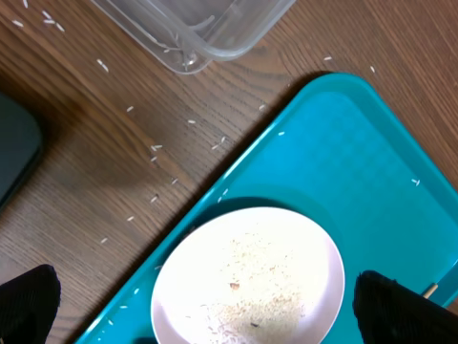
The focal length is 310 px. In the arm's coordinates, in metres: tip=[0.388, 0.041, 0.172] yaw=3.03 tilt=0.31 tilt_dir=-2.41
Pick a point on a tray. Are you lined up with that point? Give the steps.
Tray: at (335, 165)
Going straight down, the gripper lands at: (162, 166)
Offset right in the picture ≈ 0.162 m
Offset up in the picture ≈ -0.003 m
Picture right, in the arm's axes = (cos(yaw), sin(yaw)) = (cos(3.03), sin(3.03)) = (-0.994, 0.111)
Picture up, in the arm's axes = (-sin(yaw), cos(yaw)) = (-0.111, -0.994)
Move = offset right × picture right + offset up × picture up = 0.162 × (-0.994, 0.111) + (-0.003) × (-0.111, -0.994) = (-0.161, 0.021) m
New position = tip + move = (0.388, 0.041) + (-0.161, 0.021) = (0.227, 0.062) m
Length of the move = √((-0.161)² + 0.021²) = 0.162 m
Lined up (within 0.02 m)? 0.162 ≥ 0.02, so no
